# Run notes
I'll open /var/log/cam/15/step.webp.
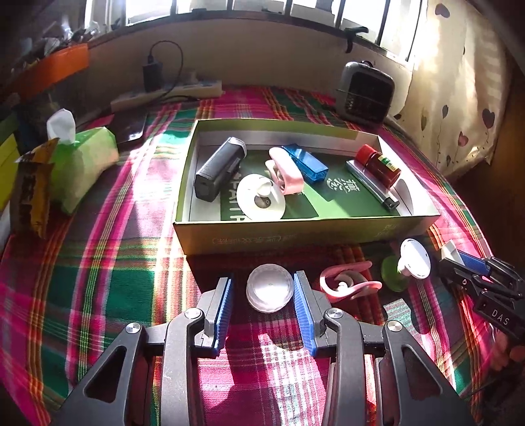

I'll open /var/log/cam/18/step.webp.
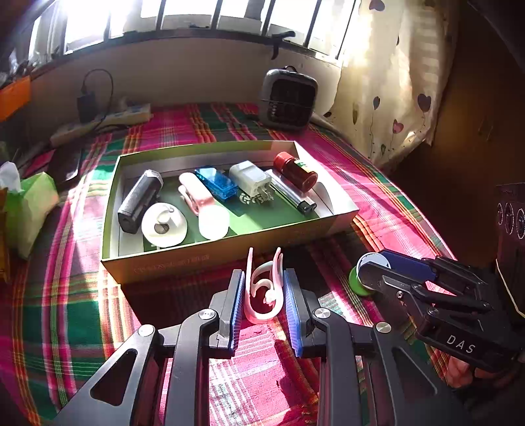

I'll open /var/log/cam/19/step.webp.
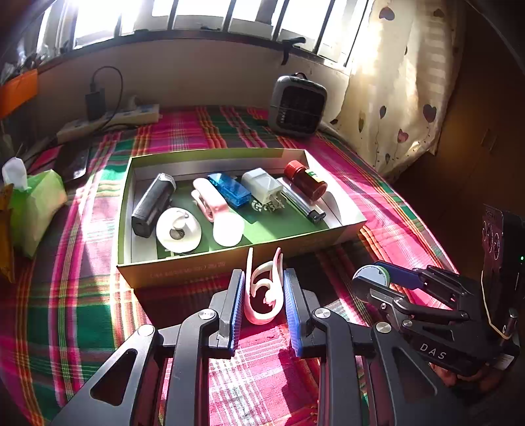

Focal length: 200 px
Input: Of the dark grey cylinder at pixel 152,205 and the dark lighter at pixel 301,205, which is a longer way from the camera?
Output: the dark lighter
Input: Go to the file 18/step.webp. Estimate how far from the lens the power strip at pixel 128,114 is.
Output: 30.8 cm
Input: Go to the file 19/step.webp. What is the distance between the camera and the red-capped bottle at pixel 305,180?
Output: 24.5 cm
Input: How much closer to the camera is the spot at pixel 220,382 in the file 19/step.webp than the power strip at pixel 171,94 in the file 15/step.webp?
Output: 21.7 cm
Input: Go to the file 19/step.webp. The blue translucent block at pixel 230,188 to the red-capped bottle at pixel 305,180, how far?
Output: 9.5 cm
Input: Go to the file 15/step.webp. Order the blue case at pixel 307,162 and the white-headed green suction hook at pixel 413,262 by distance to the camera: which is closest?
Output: the white-headed green suction hook
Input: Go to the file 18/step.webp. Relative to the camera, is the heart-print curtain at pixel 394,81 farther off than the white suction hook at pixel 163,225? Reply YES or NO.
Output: YES
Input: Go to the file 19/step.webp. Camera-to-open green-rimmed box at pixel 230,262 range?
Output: 15.3 cm
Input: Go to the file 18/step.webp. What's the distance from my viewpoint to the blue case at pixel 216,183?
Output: 21.0 cm
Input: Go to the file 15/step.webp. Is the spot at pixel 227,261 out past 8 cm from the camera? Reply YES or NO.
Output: YES
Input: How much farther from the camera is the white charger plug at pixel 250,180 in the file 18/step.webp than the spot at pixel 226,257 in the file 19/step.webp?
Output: 7.1 cm
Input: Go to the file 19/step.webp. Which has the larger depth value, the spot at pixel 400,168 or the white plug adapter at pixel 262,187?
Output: the spot at pixel 400,168
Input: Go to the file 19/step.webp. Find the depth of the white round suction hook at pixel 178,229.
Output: 15.8 cm
